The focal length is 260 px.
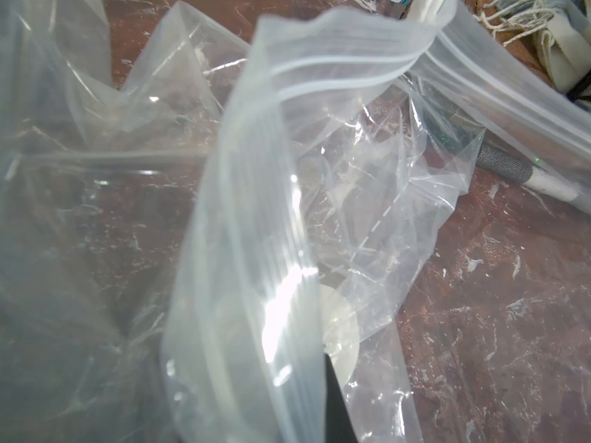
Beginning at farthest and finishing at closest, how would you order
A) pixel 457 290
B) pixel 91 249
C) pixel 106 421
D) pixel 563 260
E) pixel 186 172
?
pixel 563 260, pixel 457 290, pixel 186 172, pixel 91 249, pixel 106 421

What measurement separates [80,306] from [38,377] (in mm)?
29

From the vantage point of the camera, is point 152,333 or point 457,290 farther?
point 457,290

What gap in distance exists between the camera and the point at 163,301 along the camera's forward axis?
0.15 m

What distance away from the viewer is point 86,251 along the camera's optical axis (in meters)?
0.15

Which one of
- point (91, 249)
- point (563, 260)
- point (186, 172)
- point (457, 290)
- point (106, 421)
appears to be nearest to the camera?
point (106, 421)

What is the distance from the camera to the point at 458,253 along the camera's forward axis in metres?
0.23

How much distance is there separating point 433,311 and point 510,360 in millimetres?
77

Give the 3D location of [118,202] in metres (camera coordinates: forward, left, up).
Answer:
(0.161, 0.105, 0.011)

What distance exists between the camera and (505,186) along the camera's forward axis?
0.29 m

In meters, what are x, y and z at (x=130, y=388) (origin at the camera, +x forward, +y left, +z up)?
(0.129, 0.078, -0.074)

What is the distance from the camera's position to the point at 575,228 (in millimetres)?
303

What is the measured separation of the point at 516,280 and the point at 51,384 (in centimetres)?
34.3

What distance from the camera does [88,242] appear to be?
149 millimetres

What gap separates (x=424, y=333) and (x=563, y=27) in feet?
1.37

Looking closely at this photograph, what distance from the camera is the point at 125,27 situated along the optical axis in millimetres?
217

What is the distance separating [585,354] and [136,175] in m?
0.41

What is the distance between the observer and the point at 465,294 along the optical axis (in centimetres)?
21.0

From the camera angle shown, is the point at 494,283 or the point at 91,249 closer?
the point at 91,249

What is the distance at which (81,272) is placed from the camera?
0.14 metres

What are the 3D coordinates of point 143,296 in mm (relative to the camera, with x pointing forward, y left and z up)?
(146, 81, -38)

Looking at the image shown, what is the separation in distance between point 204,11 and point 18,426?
30.7 cm

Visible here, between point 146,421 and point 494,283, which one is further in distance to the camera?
point 494,283
